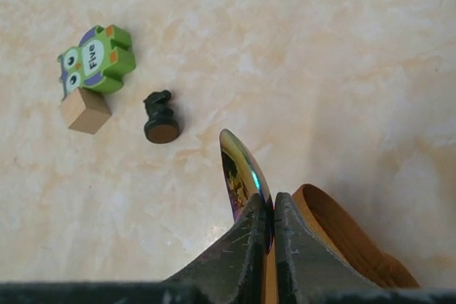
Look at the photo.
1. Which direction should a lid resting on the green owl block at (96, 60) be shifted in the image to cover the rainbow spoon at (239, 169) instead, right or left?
right
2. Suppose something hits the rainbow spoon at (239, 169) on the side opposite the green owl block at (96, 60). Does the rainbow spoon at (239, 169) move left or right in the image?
left
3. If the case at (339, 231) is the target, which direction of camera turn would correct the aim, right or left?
right
